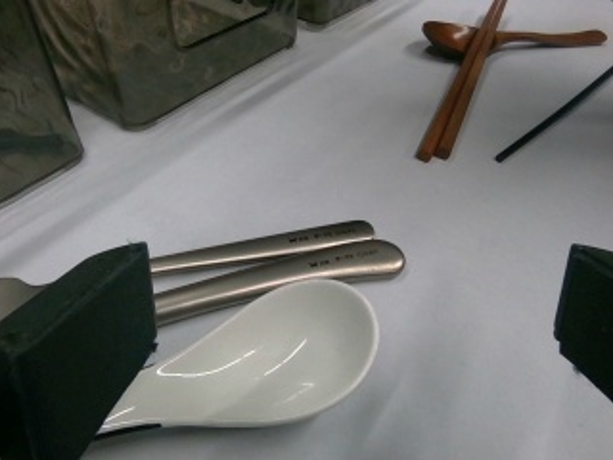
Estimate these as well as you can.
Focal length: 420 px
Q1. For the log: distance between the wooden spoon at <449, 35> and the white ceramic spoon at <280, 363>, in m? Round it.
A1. Around 0.27 metres.

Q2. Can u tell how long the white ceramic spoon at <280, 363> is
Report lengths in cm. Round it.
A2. Around 7 centimetres.

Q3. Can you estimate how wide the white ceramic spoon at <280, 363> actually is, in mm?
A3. Around 33 millimetres.

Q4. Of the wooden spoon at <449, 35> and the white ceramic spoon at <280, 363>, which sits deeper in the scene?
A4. The wooden spoon.

